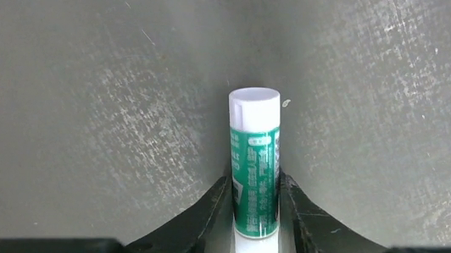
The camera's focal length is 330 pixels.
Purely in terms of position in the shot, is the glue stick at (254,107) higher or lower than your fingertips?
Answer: Higher.
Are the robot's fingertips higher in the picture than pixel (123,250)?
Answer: Yes.
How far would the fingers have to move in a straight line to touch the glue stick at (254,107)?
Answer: 1.8 in.
